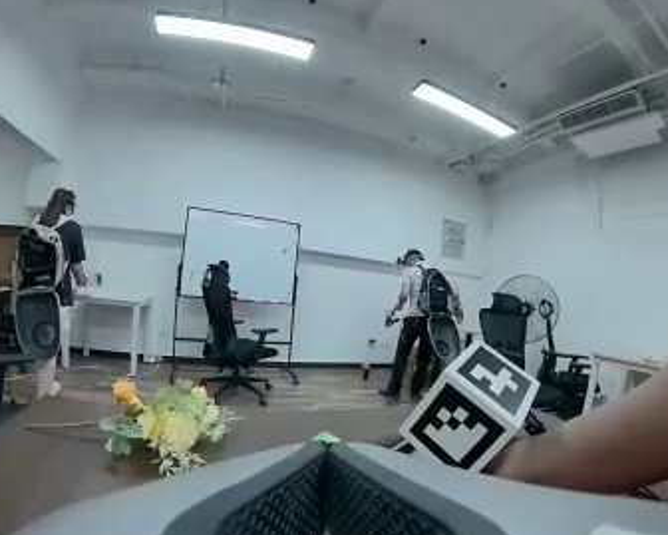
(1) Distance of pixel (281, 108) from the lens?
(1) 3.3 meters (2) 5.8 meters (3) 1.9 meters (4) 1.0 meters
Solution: 1
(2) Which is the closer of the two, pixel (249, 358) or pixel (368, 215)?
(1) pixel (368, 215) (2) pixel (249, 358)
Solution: 2
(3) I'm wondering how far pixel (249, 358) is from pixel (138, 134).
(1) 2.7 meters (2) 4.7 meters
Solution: 1
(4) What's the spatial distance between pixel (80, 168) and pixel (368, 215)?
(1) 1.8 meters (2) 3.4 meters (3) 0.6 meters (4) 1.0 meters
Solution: 2
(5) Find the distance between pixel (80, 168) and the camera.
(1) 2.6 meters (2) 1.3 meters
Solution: 1
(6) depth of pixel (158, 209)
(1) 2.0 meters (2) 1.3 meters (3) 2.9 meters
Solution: 3
